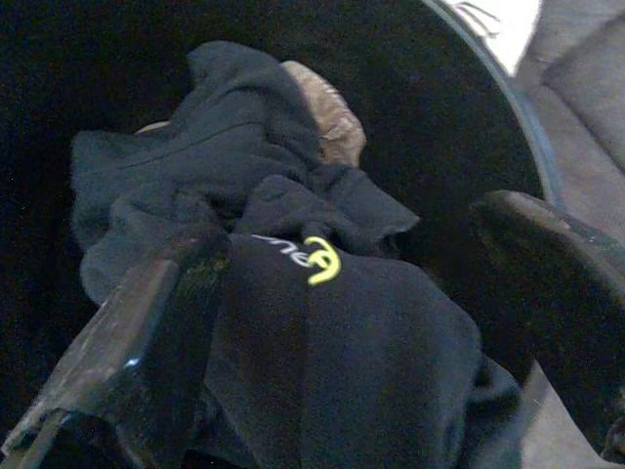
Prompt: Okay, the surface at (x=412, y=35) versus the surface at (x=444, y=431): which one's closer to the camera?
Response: Pretty sure it's the surface at (x=444, y=431).

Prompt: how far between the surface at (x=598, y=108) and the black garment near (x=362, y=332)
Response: Roughly 30.0 inches in a straight line.

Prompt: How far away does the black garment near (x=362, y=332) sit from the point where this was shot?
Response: I'd say 4.1 inches.

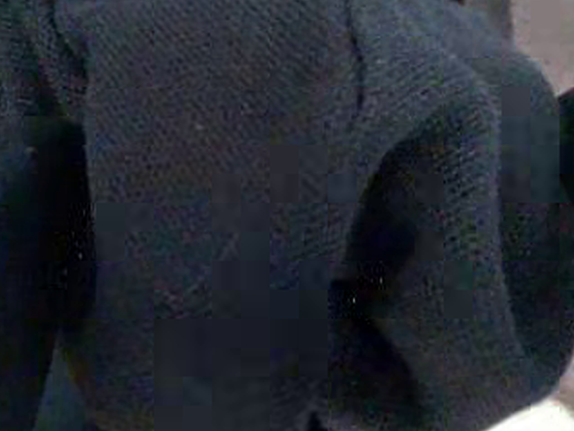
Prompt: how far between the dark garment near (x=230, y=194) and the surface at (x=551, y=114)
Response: Roughly 1.8 inches in a straight line.

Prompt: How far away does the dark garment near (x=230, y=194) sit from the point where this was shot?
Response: I'd say 2.9 inches.

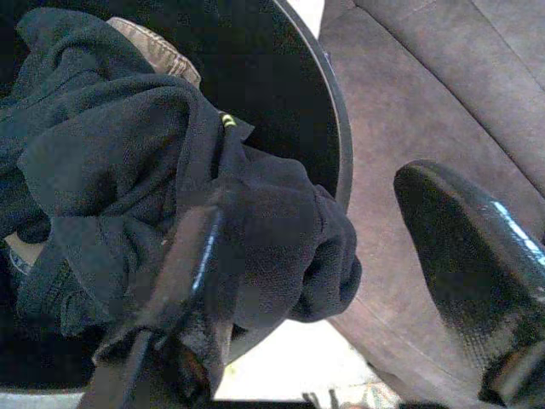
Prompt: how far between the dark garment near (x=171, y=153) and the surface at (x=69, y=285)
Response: Roughly 3.2 inches in a straight line.

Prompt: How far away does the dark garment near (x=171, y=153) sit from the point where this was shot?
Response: I'd say 6.3 inches.

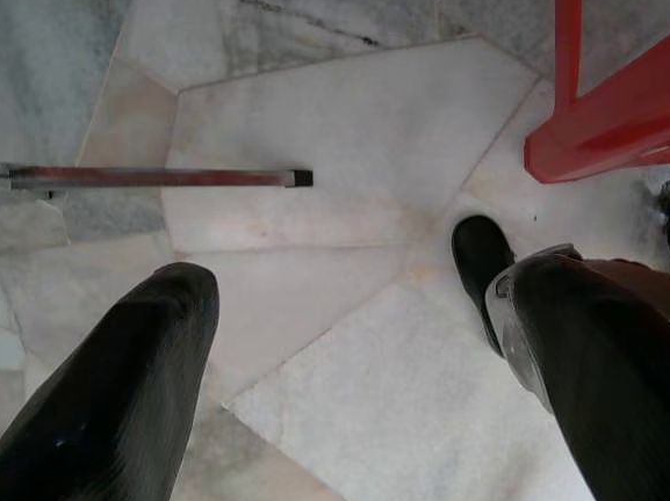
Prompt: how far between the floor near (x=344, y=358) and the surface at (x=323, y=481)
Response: Roughly 7.5 inches in a straight line.

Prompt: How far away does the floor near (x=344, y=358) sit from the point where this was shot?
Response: I'd say 25.8 inches.

